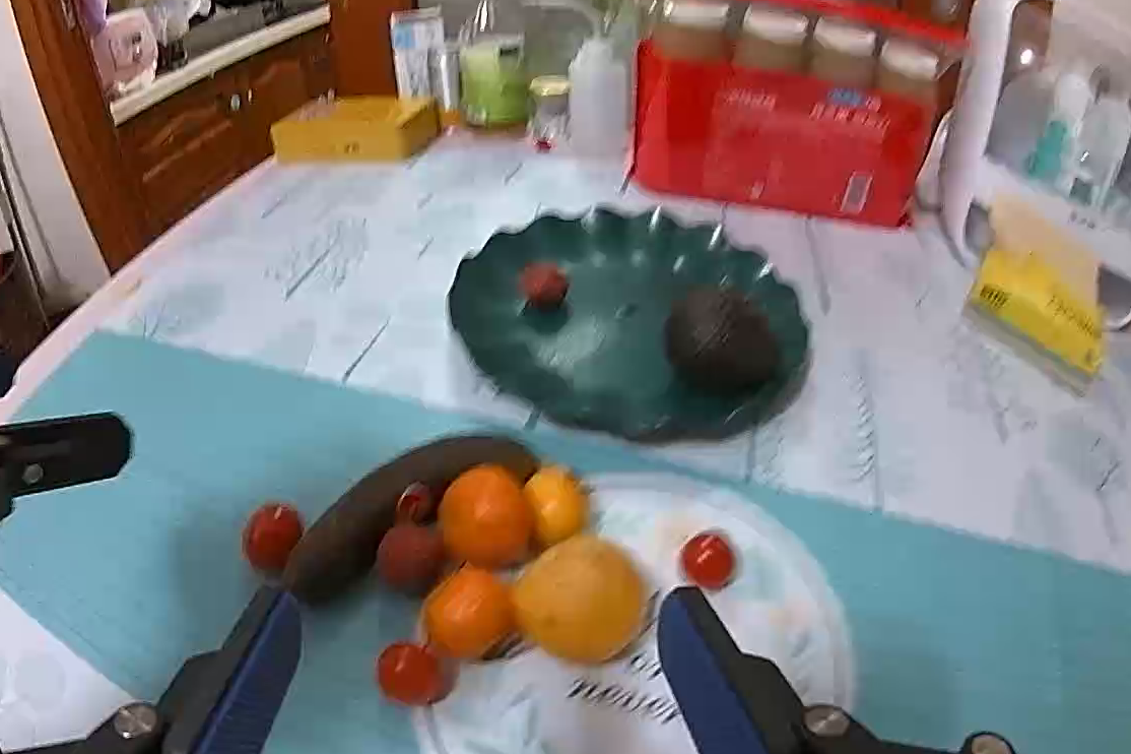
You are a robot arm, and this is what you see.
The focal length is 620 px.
check: width of the yellow fruit at (578, 599) < 0.024 meters? True or false? false
Which is nearer to us in this shot, the yellow fruit at (578, 599) or the long dark fruit at (374, 518)? the yellow fruit
Between the avocado at (720, 337) and the yellow box at (354, 128), what's closest to the camera? the avocado
In this picture, how far from the camera is the dark green scalloped plate at (618, 392)? 0.363 meters
